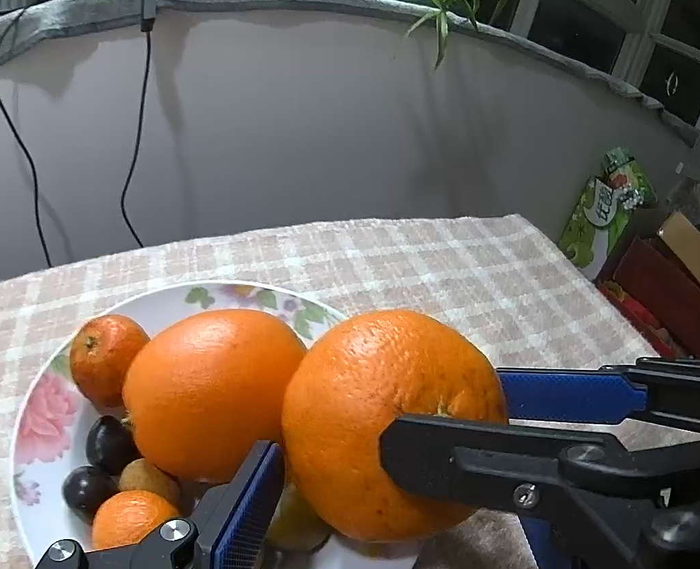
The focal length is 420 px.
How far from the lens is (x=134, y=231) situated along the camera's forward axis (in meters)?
0.446

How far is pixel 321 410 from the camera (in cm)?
10.7

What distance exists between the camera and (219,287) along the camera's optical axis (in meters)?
0.211

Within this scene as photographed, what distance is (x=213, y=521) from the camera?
0.078 metres

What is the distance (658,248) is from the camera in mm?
607

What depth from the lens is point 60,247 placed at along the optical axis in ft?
1.342

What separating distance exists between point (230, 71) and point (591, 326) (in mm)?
416

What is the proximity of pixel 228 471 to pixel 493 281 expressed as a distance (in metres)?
0.250

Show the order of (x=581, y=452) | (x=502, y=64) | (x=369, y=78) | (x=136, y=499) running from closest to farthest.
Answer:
(x=581, y=452) → (x=136, y=499) → (x=369, y=78) → (x=502, y=64)

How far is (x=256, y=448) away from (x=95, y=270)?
0.730 feet

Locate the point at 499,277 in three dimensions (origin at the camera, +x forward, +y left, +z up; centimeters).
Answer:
(32.3, -12.0, 0.8)

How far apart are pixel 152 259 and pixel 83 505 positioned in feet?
0.634

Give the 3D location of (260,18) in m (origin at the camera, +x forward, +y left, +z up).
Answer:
(0.356, 0.097, 0.272)

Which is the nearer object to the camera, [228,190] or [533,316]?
[533,316]

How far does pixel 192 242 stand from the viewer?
299mm

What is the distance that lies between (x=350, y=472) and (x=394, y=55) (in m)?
0.463

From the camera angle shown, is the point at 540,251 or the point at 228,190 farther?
the point at 228,190

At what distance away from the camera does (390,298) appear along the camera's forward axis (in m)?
0.278

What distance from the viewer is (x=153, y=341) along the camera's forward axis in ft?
0.454

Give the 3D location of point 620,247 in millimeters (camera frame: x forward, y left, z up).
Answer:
(652, -490, 83)

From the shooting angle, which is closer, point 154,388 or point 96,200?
point 154,388

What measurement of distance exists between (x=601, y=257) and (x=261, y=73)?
64.9 centimetres

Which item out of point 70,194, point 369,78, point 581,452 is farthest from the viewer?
point 369,78
